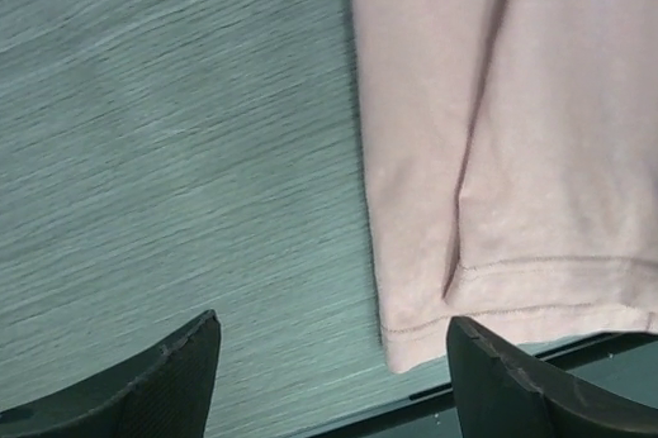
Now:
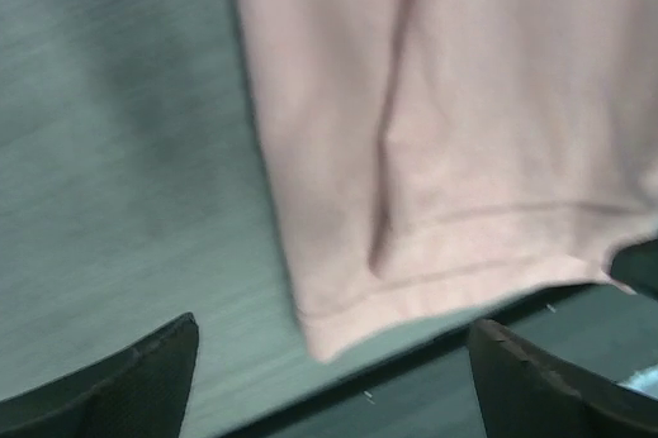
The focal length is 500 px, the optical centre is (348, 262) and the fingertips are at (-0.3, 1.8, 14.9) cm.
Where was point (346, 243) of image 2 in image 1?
[425, 274]
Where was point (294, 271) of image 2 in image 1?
[382, 294]
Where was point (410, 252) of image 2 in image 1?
[476, 287]
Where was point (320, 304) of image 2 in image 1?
[400, 322]
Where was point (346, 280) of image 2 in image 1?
[423, 305]
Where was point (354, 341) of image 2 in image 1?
[427, 361]
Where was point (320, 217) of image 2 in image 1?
[405, 251]
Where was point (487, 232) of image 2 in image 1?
[545, 277]
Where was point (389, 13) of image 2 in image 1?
[466, 106]
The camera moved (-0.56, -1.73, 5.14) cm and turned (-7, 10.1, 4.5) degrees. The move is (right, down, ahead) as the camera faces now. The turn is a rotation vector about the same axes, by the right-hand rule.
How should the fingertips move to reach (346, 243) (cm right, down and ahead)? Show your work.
Same point in image 1: (425, 274)
Lens distortion: small
With the camera's turn undone = (425, 274) rotated by (7, -10.1, -4.5) degrees = (335, 210)
Shift in y = 210 - 243 = -33 px
Pixels from centre = 210 - 262 = -52 px
Depth = (focal length · move down - pixels from centre · move ahead) / shift = (500 · (-1.73) - (-52) · 5.14) / (-33) = (-865 - (-267.28)) / (-33) = -597.72 / (-33) = 18.1 cm
Right of the camera = (x - centre x) · depth / focal length = (346 - 348) · 18.1 / 500 = -0.1 cm
Down from the camera = (y - centre y) · depth / focal length = (243 - 262) · 18.1 / 500 = -0.7 cm
Offset = (right, down, depth) - fingertips = (-0.1, -0.7, 18.1) - (-0.3, 1.8, 14.9) = (0.2, -2.5, 3.2) cm
If I closed now, would that point be between the fingertips? no
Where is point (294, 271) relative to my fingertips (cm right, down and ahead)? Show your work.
Same point in image 1: (382, 294)
Lens distortion: small
With the camera's turn undone = (382, 294) rotated by (7, -10.1, -4.5) degrees = (294, 233)
Shift in y = 233 - 271 = -38 px
Pixels from centre = 233 - 262 = -29 px
Depth = (focal length · move down - pixels from centre · move ahead) / shift = (500 · (-1.73) - (-29) · 5.14) / (-38) = (-865 - (-149.06)) / (-38) = -715.94 / (-38) = 18.8 cm
Right of the camera = (x - centre x) · depth / focal length = (294 - 348) · 18.8 / 500 = -2.0 cm
Down from the camera = (y - centre y) · depth / focal length = (271 - 262) · 18.8 / 500 = 0.3 cm
Offset = (right, down, depth) - fingertips = (-2.0, 0.3, 18.8) - (-0.3, 1.8, 14.9) = (-1.7, -1.5, 3.9) cm
If I closed now, would that point be between the fingertips? no
